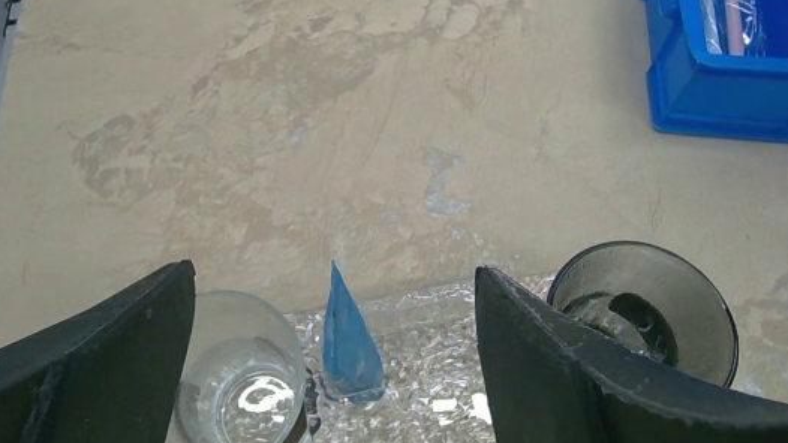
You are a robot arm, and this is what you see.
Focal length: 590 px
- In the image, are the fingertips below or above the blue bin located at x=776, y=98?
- below
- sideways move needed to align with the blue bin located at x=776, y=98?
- right 28 centimetres
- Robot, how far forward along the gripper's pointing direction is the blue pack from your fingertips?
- about 4 centimetres
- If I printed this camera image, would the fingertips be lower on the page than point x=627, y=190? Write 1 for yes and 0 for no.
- 1
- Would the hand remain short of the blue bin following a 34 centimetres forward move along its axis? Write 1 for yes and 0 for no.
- 0
